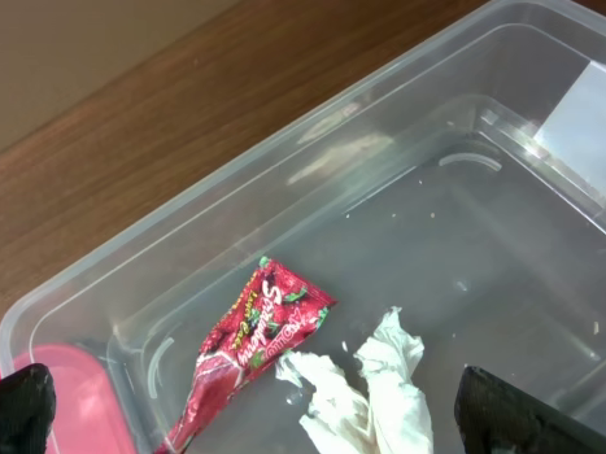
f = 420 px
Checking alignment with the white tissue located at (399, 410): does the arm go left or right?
right

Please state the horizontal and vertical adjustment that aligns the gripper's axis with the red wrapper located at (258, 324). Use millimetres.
2 mm right, 83 mm down

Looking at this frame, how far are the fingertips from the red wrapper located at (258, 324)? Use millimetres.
157 mm

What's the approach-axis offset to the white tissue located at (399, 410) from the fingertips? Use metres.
0.079 m

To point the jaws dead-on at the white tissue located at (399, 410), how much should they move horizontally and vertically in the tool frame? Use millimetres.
70 mm right, 93 mm down

